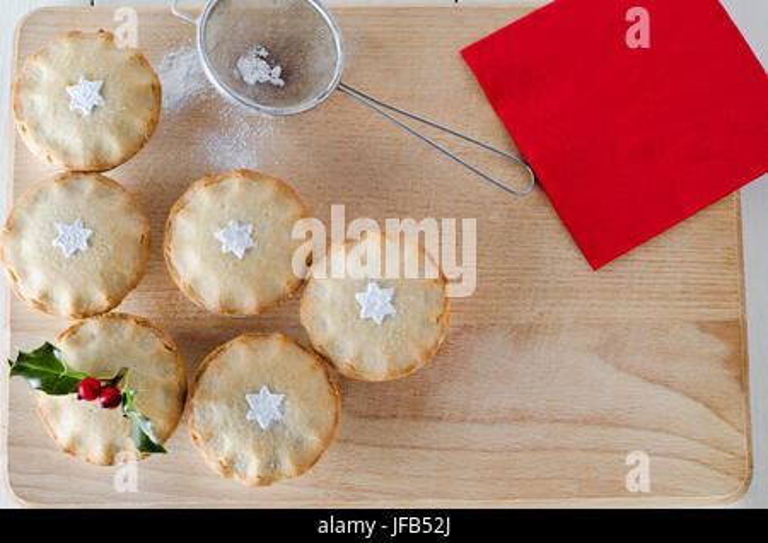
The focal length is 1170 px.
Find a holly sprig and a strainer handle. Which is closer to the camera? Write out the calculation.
Holly sprig: pixel (70, 381), depth: about 52.9 cm
Strainer handle: pixel (437, 145), depth: about 59.0 cm
Comparison: 52.9 < 59.0
Closer: holly sprig
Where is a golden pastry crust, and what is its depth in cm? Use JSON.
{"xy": [232, 407], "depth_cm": 55.0}
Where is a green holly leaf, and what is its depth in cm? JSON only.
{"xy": [46, 371], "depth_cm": 52.6}
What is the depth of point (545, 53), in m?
0.597
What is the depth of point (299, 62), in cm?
58.4
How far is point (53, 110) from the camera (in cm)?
55.8
